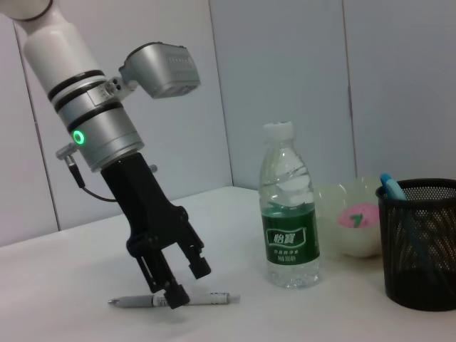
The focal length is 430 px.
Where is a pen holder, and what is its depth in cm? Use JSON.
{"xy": [418, 224], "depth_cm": 37.5}
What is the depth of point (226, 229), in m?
0.712
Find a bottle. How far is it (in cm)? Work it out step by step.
Position in the image: (287, 206)
Endpoints: (278, 123), (296, 288)
Size in the image = sqrt((296 - 278)^2 + (288 - 123)^2) = 166 px
Actual size: about 17.7 cm
Depth = focal length * actual size / size in the image = 430 * 17.7 / 166 = 45.8 cm
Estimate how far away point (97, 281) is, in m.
0.564
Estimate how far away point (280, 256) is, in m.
0.461
